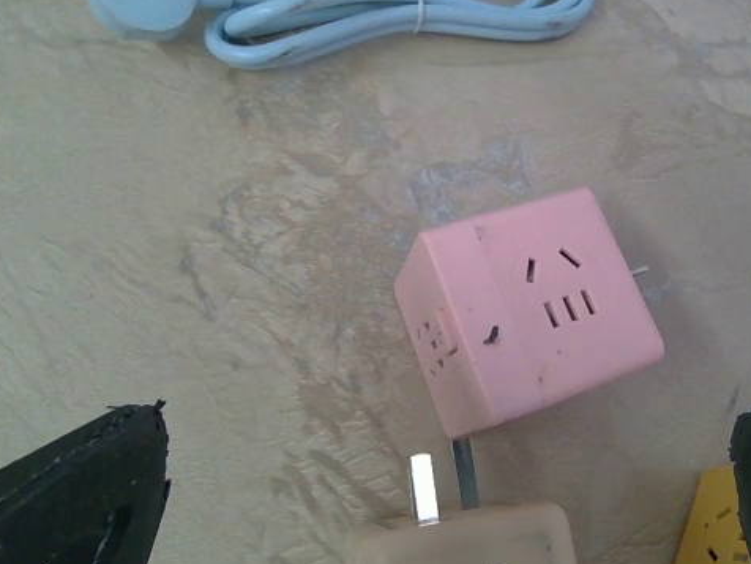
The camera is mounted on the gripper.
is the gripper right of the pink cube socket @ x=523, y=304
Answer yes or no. no
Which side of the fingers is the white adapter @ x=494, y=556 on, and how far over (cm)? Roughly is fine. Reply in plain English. In the left-right direction, the white adapter @ x=494, y=556 is displaced from the claw by 1cm to the right.
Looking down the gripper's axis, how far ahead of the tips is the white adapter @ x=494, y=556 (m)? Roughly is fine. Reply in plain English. The approach-axis offset between the TCP and the white adapter @ x=494, y=556 is 0.03m.
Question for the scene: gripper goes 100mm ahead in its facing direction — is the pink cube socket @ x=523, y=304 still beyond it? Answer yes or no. no
